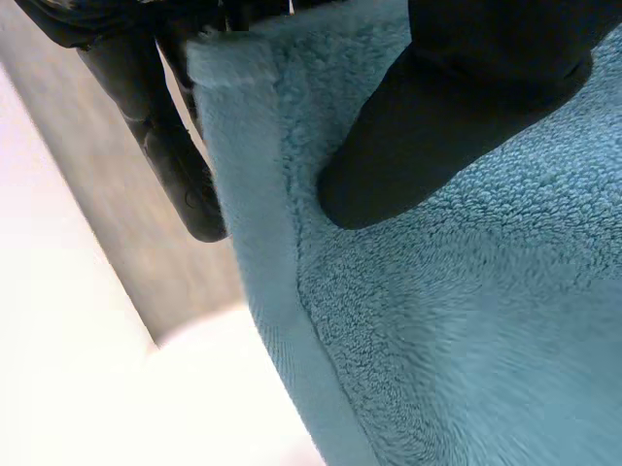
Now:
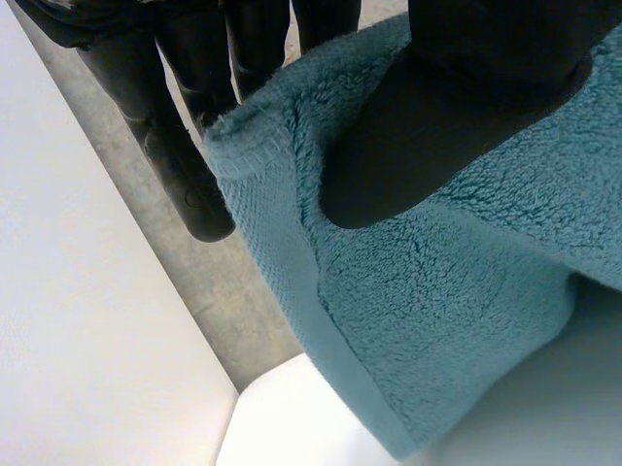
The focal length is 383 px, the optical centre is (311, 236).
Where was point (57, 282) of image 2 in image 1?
out of view
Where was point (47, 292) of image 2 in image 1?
out of view
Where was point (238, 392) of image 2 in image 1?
[155, 344]
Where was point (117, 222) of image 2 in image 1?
[38, 170]
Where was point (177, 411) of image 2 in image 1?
[91, 361]
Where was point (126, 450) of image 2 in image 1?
[37, 397]
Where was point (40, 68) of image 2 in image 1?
out of view
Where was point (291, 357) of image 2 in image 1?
[209, 316]
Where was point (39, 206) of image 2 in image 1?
out of view
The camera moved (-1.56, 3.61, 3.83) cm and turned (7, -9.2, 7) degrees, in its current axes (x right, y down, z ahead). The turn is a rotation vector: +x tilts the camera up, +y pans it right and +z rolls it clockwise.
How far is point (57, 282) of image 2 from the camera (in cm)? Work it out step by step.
Same point in image 1: out of view, so can't triangulate
Estimated depth ≈ 37.5 cm
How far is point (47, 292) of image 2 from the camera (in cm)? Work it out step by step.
Same point in image 1: out of view, so can't triangulate
Estimated depth ≈ 35.7 cm
